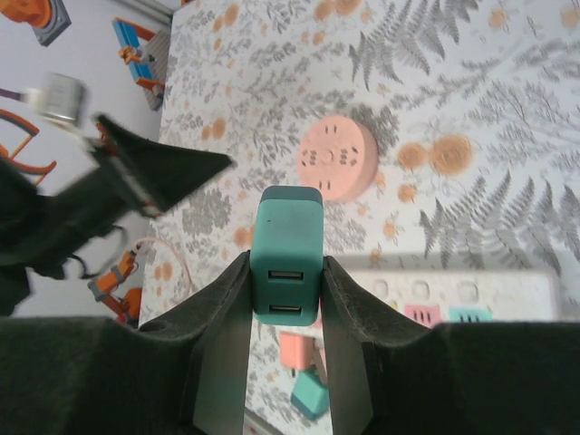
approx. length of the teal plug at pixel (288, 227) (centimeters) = 5.6
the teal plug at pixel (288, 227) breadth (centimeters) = 2.6
